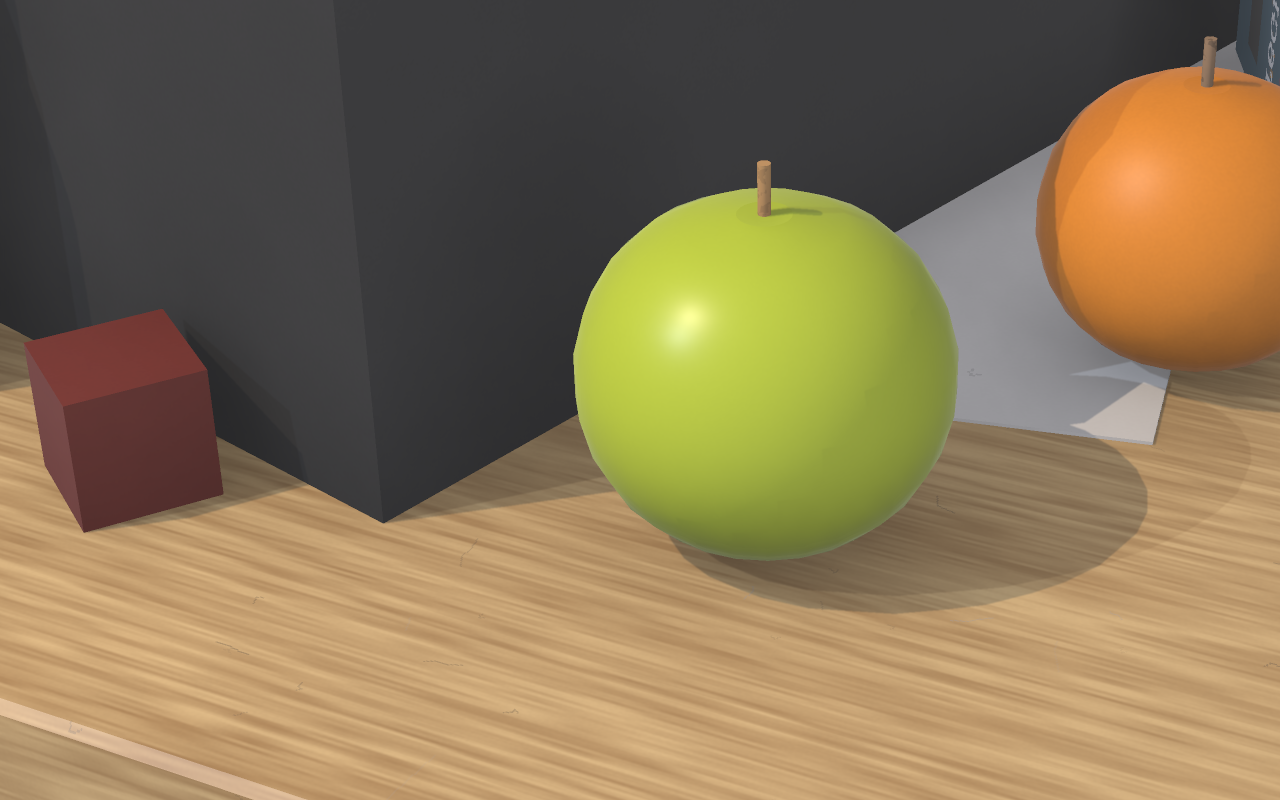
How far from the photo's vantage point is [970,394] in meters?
0.545

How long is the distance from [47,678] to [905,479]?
16.0 cm

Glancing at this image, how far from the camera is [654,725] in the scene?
17.79 inches

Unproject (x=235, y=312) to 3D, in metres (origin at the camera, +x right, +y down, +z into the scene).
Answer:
(-0.081, -0.017, 0.517)

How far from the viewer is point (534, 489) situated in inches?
20.45

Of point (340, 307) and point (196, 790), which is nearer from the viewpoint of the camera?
point (196, 790)

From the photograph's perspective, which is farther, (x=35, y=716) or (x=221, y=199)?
(x=221, y=199)

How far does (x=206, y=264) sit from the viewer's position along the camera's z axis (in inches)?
20.38

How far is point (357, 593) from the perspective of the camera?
0.490 m

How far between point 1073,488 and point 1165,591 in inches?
1.51

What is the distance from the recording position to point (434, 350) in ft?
1.656

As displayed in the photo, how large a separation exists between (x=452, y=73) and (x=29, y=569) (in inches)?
4.96

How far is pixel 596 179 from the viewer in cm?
52.4

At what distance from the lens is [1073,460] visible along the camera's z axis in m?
0.523

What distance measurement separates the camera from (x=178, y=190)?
514 millimetres

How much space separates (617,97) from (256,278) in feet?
0.265

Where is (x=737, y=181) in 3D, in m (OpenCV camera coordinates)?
(0.021, -0.047, 0.559)

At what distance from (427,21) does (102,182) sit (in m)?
0.096

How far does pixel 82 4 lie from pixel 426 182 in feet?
0.271

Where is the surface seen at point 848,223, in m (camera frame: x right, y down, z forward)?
(0.038, -0.032, 0.473)
